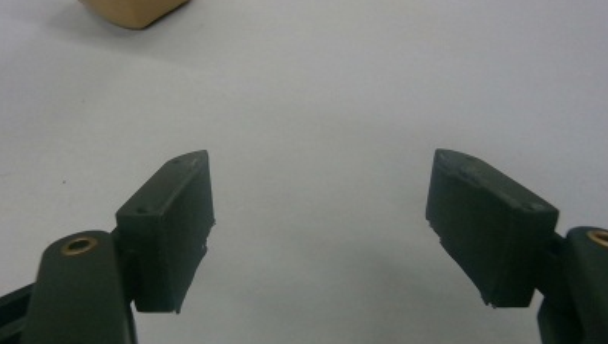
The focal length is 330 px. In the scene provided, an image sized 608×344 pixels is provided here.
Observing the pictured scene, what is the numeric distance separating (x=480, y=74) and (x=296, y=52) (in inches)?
3.89

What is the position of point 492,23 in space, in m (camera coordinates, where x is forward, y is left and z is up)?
(0.197, -0.111, 0.087)

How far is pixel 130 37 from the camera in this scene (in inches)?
8.05

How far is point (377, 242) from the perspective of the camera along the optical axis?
0.128 m

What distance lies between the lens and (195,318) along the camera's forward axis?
0.378ft

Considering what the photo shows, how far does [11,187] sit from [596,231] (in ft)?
0.685

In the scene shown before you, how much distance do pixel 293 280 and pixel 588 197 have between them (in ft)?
0.402

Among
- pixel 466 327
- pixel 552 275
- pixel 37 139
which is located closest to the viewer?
pixel 552 275

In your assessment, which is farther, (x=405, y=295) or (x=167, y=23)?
(x=167, y=23)

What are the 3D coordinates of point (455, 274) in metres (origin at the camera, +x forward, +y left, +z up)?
(0.121, -0.055, -0.037)

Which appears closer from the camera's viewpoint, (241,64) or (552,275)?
(552,275)

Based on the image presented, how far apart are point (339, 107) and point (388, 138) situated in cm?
2.9

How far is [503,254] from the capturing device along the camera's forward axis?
74 millimetres

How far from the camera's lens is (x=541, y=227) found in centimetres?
7.0

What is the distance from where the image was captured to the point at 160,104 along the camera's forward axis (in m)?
0.172

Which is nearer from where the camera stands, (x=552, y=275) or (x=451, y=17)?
(x=552, y=275)

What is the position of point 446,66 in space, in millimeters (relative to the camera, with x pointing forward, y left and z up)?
(179, -76, 56)

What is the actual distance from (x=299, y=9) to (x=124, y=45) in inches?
4.34

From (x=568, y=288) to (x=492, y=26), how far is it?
17.9cm

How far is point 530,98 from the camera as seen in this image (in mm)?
165

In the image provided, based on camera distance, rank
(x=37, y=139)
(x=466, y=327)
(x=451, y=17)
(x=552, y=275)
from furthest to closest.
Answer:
(x=451, y=17) → (x=37, y=139) → (x=466, y=327) → (x=552, y=275)

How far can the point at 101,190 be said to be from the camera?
0.475ft

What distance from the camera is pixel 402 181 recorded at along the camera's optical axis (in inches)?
5.60
